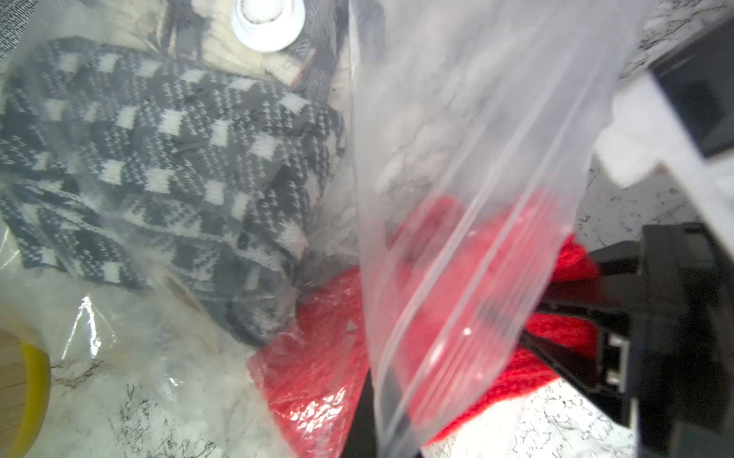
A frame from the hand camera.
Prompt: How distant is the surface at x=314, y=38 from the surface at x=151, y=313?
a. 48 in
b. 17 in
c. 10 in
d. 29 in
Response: c

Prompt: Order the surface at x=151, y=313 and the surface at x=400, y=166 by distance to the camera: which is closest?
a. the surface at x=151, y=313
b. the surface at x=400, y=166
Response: b

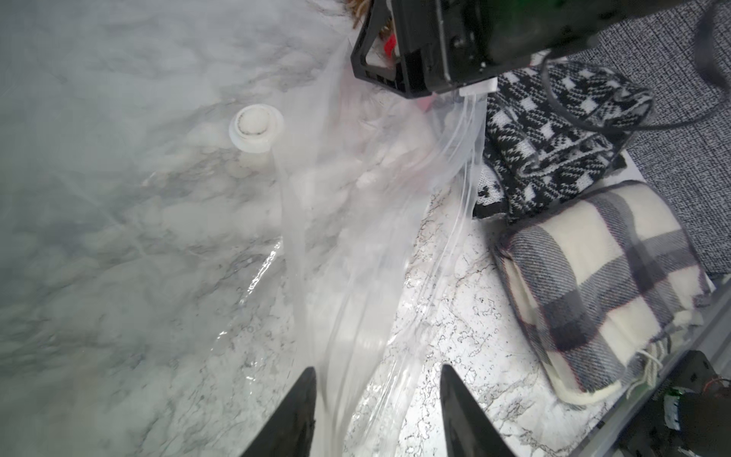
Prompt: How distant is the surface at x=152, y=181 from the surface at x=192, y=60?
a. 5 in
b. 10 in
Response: a

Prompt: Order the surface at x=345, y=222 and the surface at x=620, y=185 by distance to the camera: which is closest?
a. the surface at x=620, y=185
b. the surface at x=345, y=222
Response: b

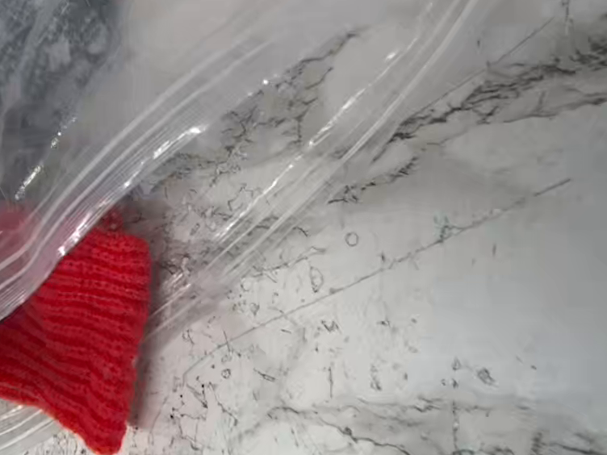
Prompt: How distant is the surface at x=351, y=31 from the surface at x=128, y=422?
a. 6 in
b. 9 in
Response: b

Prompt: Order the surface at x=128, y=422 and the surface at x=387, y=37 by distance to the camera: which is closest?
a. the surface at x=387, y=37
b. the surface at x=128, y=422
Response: a

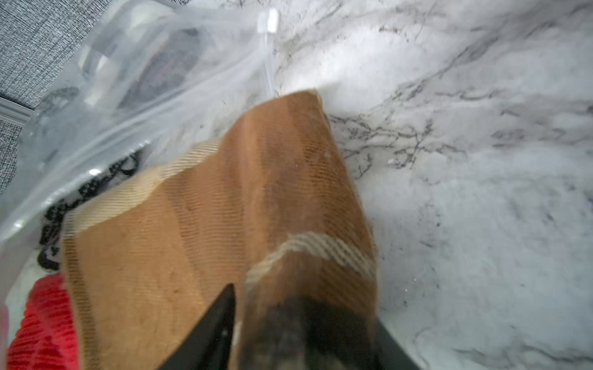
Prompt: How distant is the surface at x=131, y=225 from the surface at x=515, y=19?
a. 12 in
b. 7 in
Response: a

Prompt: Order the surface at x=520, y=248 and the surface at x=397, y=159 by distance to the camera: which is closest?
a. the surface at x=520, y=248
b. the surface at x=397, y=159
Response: a

